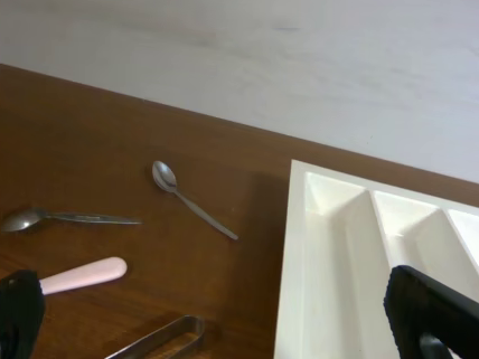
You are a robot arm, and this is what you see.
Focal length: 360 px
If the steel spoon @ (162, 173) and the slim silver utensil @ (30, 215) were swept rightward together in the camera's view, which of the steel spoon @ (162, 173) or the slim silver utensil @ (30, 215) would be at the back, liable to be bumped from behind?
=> the slim silver utensil
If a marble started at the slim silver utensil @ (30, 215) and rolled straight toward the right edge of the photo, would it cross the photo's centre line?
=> yes
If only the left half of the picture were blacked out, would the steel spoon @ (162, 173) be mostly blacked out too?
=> yes
